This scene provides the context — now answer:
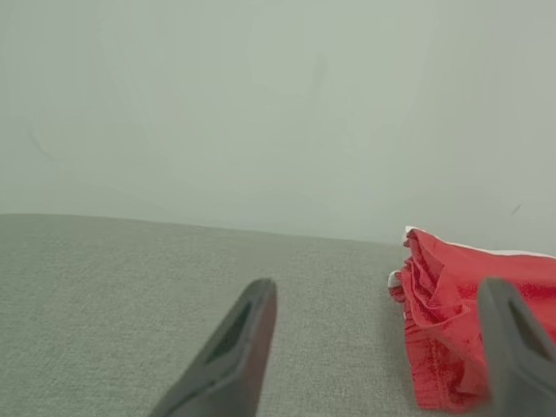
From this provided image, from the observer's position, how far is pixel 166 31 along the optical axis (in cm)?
60.6

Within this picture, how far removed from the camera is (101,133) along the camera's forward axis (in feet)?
2.134

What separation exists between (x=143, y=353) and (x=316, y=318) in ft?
0.363

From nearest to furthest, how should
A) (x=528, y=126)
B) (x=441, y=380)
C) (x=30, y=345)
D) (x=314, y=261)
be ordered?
(x=441, y=380) → (x=30, y=345) → (x=314, y=261) → (x=528, y=126)

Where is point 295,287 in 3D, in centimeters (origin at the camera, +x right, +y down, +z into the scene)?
(1.4, 6.0, 37.9)

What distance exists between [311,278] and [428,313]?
0.150 meters

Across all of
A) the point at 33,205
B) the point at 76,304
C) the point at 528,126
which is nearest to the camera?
the point at 76,304

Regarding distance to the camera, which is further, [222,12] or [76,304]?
[222,12]

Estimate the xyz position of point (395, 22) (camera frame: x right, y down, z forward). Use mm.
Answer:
(132, -206, 573)

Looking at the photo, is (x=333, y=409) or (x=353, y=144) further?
(x=353, y=144)

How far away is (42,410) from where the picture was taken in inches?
10.47

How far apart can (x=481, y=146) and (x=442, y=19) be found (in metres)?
0.154

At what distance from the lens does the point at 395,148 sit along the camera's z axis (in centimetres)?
61.7

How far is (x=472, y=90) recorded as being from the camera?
0.585 metres

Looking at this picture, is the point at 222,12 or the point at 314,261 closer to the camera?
the point at 314,261

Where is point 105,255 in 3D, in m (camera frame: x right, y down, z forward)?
(-0.137, 0.040, 0.436)

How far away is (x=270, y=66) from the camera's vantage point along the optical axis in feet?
1.986

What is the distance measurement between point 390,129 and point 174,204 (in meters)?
0.285

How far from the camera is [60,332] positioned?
12.92 inches

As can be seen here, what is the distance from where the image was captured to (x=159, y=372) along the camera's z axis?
0.289 meters

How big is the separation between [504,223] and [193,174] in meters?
0.403

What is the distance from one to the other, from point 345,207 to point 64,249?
330 mm

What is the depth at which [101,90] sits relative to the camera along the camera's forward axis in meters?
0.635
